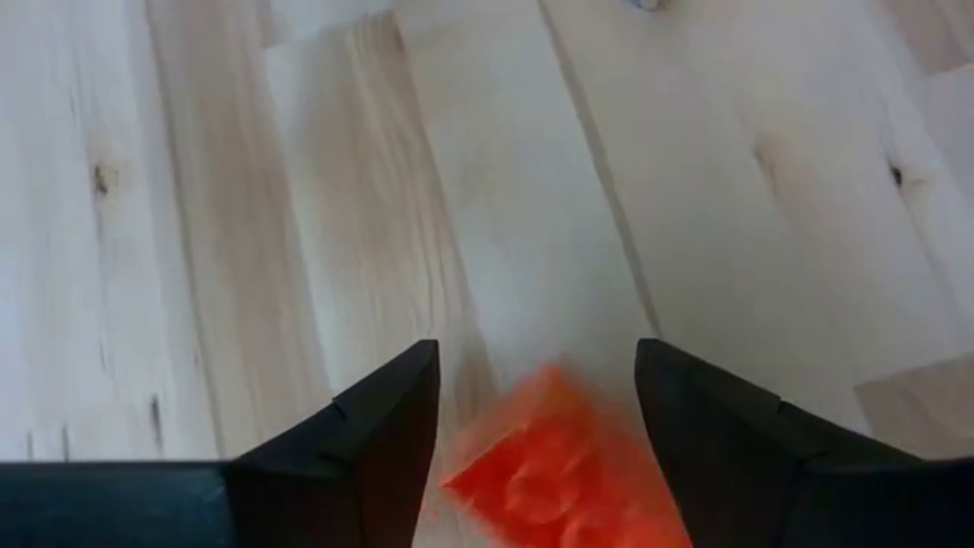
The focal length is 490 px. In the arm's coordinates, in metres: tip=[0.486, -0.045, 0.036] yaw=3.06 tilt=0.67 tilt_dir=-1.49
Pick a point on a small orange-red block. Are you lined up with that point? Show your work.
Small orange-red block: pixel (556, 472)
Going straight down, the gripper lands at: (541, 375)
Error right in the picture ≈ 0.003 m
Error up in the picture ≈ -0.024 m
Picture right, in the arm's axes = (cos(yaw), sin(yaw)) = (cos(3.06), sin(3.06)) = (-0.997, 0.082)
Picture up, in the arm's axes = (-sin(yaw), cos(yaw)) = (-0.082, -0.997)
Move = error right × picture right + error up × picture up = 0.003 × (-0.997, 0.082) + (-0.024) × (-0.082, -0.997) = (-0.001, 0.024) m
Goal = tip + move = (0.486, -0.045) + (-0.001, 0.024) = (0.485, -0.021) m
Length of the move = √((-0.001)² + 0.024²) = 0.024 m
Lined up (within 0.02 m)? 0.024 ≥ 0.02, so no
